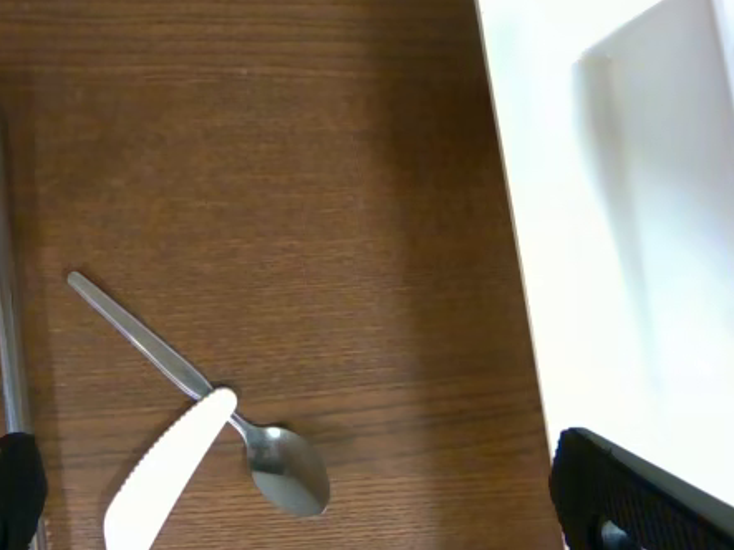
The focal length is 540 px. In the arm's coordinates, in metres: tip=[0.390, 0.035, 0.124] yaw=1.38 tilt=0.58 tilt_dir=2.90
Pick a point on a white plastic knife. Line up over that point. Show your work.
White plastic knife: at (164, 487)
Going straight down, the gripper lands at: (288, 387)
Gap right in the picture ≈ -0.049 m
Gap up in the picture ≈ -0.040 m
Picture right, in the arm's axes = (cos(yaw), sin(yaw)) = (cos(1.38), sin(1.38)) = (0.190, 0.982)
Picture up, in the arm's axes = (-sin(yaw), cos(yaw)) = (-0.982, 0.190)
Move = gap right × picture right + gap up × picture up = -0.049 × (0.190, 0.982) + (-0.040) × (-0.982, 0.190) = (0.030, -0.056) m
Target = tip + move = (0.390, 0.035) + (0.030, -0.056) = (0.420, -0.021) m
Length of the move = √(0.030² + (-0.056)²) = 0.064 m
Lined up before the move (within 0.02 m)? 0.064 ≥ 0.02, so no
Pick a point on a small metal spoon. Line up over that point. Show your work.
Small metal spoon: at (204, 390)
Going straight down, the gripper lands at: (288, 387)
Gap right in the picture ≈ -0.034 m
Gap up in the picture ≈ -0.002 m
Picture right, in the arm's axes = (cos(yaw), sin(yaw)) = (cos(1.38), sin(1.38)) = (0.190, 0.982)
Picture up, in the arm's axes = (-sin(yaw), cos(yaw)) = (-0.982, 0.190)
Move = gap right × picture right + gap up × picture up = -0.034 × (0.190, 0.982) + (-0.002) × (-0.982, 0.190) = (-0.004, -0.034) m
Target = tip + move = (0.390, 0.035) + (-0.004, -0.034) = (0.386, 0.001) m
Length of the move = √((-0.004)² + (-0.034)²) = 0.034 m
Lined up before the move (within 0.02 m)? 0.034 ≥ 0.02, so no
